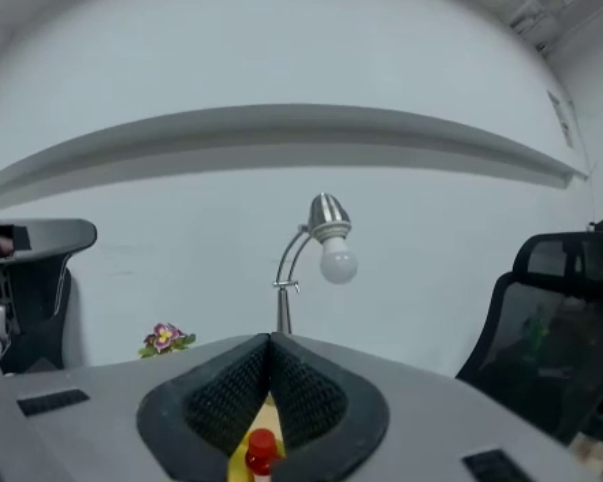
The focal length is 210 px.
[request] Which is the more distant of the surface at x=280, y=305 and the surface at x=260, y=322?
[reply] surface at x=260, y=322
[request] Quick sanity check: the surface at x=241, y=307 more than 40 centimeters out from the camera?
[reply] Yes.
[request] Which one is more in the foreground, the surface at x=408, y=101 or the surface at x=192, y=103?
[reply] surface at x=192, y=103
